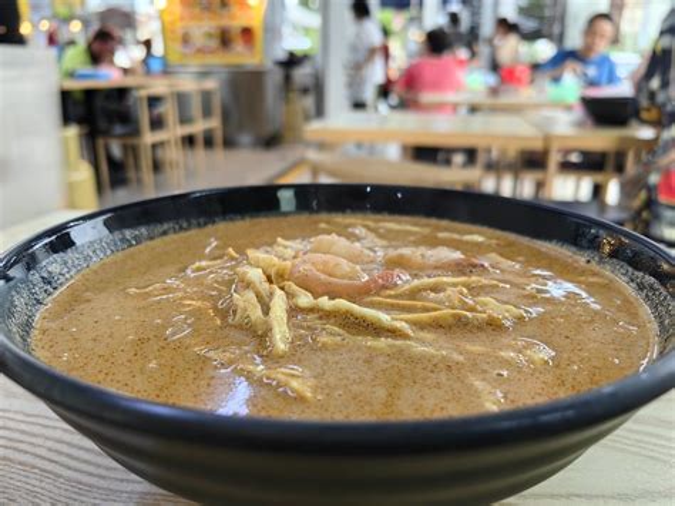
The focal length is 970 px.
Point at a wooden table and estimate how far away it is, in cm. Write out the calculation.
Pixel: (427, 131)
Opposite edges: (305, 128), (541, 134)
Apparent span = sqrt((541 - 305)**2 + (134 - 128)**2) = 236 px
Actual span ~ 77.6 cm
Depth = focal length * actual span / apparent span = 970 * 77.6 / 236 = 318.9 cm
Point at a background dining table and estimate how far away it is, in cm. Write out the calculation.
Pixel: (496, 100)
Opposite edges: (417, 99), (577, 103)
Apparent span = sqrt((577 - 417)**2 + (103 - 99)**2) = 160 px
Actual span ~ 75.6 cm
Depth = focal length * actual span / apparent span = 970 * 75.6 / 160 = 458.3 cm
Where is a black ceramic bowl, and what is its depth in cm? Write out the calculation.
Pixel: (610, 110)
Opposite edges: (584, 107), (635, 111)
Apparent span = sqrt((635 - 584)**2 + (111 - 107)**2) = 51 px
Actual span ~ 17.0 cm
Depth = focal length * actual span / apparent span = 970 * 17.0 / 51 = 323.3 cm
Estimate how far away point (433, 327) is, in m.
1.485
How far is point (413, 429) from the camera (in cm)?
126.4
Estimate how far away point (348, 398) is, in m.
1.391
